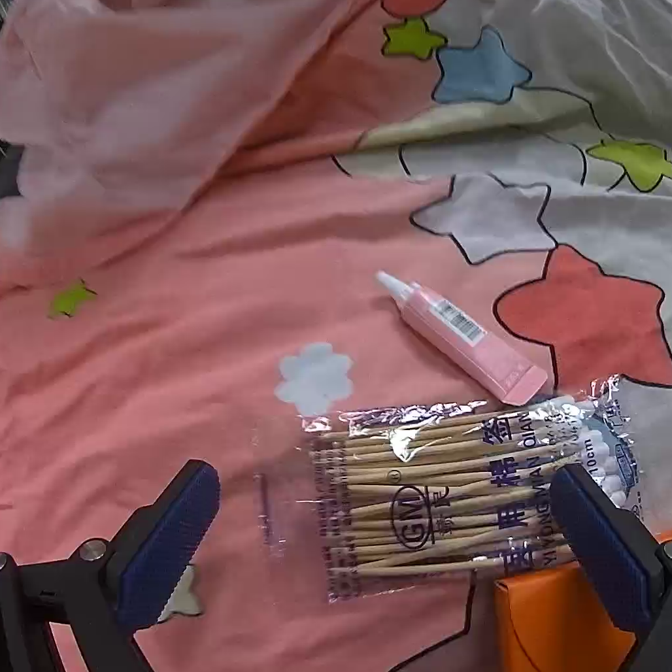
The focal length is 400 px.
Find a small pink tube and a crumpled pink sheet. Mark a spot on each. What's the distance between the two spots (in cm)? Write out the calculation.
Small pink tube: pixel (461, 336), depth ≈ 14.1 cm
Crumpled pink sheet: pixel (170, 53), depth ≈ 14.6 cm
Offset in the image plane ≈ 20.5 cm
Depth offset = 14.6 − 14.1 = 0.5 cm
Total distance = √(offset in the image plane² + depth offset²) = √(20.5² + 0.5²) = 20.5 cm
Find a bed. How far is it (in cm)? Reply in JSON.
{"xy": [151, 399], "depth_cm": 14.1}
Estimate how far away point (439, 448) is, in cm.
12.4
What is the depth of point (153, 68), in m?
0.15
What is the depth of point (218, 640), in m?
0.10
